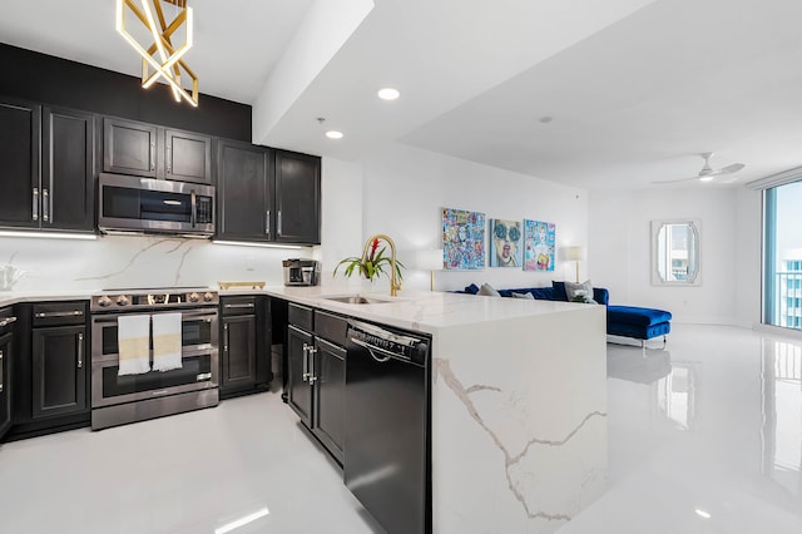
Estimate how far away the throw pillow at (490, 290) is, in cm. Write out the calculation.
Edges: (477, 293), (500, 295)
Actual span ≈ 29.1 cm
Span in the image = sqrt((500 - 477)^2 + (295 - 293)^2) = 23 px
Focal length ≈ 380 px
Depth = focal length * actual span / span in the image = 380 * 29.1 / 23 = 480.8 cm
